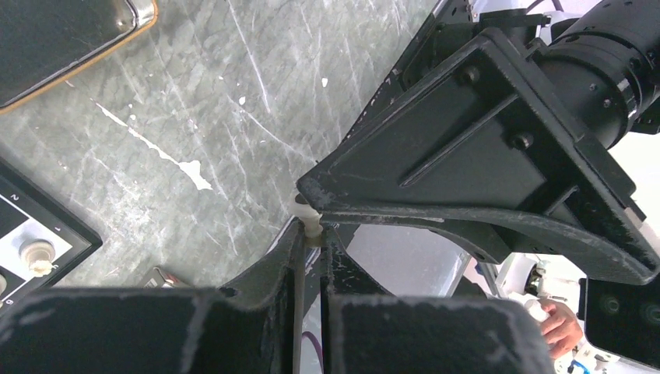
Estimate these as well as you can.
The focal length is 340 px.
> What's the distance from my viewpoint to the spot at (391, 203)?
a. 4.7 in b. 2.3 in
a
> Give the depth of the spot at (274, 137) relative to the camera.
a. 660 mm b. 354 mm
b
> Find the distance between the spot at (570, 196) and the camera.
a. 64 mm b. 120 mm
b
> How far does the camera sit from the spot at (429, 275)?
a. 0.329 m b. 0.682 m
b
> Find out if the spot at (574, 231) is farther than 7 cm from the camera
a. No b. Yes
b
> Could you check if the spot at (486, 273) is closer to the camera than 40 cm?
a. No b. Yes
a
